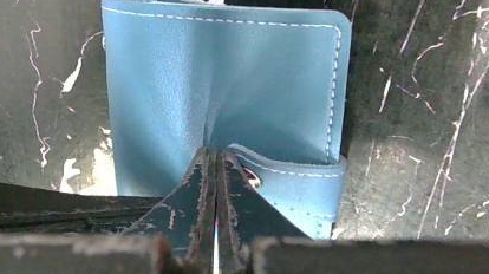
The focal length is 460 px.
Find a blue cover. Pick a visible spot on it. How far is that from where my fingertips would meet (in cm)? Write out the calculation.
Where the fingertips would meet: at (217, 163), depth ≈ 14.9 cm
Blue cover: at (243, 80), depth ≈ 14.5 cm
Ahead = object depth − fingertip depth = 14.5 − 14.9 = -0.4 cm
Right of the fingertips ≈ 0.8 cm
Down from the fingertips ≈ -2.6 cm
Straight-line distance = √(ahead² + right² + down²) = √((-0.4)² + 0.8² + (-2.6)²) = 2.7 cm
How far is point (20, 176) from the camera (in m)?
0.220
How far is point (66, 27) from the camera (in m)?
0.174
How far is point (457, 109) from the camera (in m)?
0.136
